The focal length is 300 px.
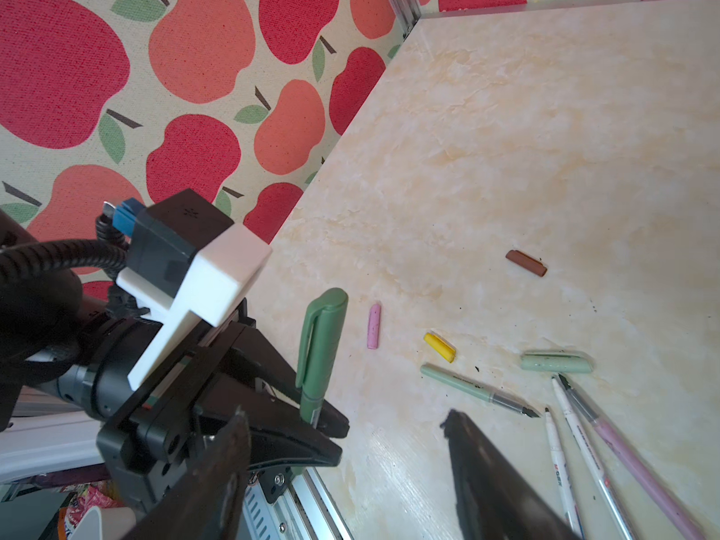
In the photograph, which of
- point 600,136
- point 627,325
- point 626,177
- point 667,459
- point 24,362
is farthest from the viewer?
point 600,136

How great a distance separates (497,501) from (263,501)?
1.582ft

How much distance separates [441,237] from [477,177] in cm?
9.4

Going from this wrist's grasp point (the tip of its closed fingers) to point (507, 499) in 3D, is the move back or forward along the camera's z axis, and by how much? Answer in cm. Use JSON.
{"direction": "back", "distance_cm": 3.3}

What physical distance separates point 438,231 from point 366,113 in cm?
32.5

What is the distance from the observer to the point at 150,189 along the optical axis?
0.510 m

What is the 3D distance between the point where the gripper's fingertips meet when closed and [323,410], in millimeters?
84

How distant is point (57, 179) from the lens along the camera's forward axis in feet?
1.410

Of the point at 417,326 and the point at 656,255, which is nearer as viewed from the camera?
the point at 656,255

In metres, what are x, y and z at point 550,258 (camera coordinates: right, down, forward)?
(0.210, -0.012, 0.345)

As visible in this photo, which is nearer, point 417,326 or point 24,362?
point 24,362

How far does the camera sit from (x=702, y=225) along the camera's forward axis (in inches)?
11.32

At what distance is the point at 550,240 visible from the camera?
351 mm

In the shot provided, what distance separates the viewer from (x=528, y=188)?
38.4 centimetres

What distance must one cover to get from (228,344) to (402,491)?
285mm

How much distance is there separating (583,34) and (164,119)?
25.14 inches

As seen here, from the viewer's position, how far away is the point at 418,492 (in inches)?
13.33

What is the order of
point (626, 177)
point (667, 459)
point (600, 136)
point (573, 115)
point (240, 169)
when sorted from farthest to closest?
point (240, 169) > point (573, 115) > point (600, 136) > point (626, 177) > point (667, 459)

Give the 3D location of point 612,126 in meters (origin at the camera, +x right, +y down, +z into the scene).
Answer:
(0.292, -0.157, 0.357)

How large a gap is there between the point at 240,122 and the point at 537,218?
51.8 cm

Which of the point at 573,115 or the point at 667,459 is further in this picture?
the point at 573,115

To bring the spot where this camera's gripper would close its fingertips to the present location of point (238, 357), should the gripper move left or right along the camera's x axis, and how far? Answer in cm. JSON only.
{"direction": "left", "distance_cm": 6.5}

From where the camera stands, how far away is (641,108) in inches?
13.61

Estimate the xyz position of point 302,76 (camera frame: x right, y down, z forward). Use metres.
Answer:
(-0.117, -0.366, 0.590)

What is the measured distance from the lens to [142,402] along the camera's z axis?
0.139m

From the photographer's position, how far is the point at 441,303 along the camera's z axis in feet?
1.296

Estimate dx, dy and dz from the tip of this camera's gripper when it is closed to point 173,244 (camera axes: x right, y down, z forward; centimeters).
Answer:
(-6.4, -5.6, 1.2)
